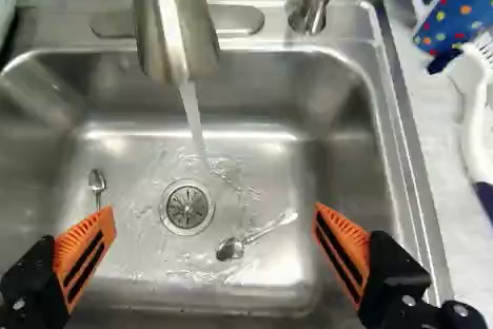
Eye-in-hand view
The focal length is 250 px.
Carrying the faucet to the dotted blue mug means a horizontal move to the right in the frame.
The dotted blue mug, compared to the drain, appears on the right side in the image.
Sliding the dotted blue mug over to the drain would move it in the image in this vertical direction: down.
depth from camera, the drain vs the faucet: farther
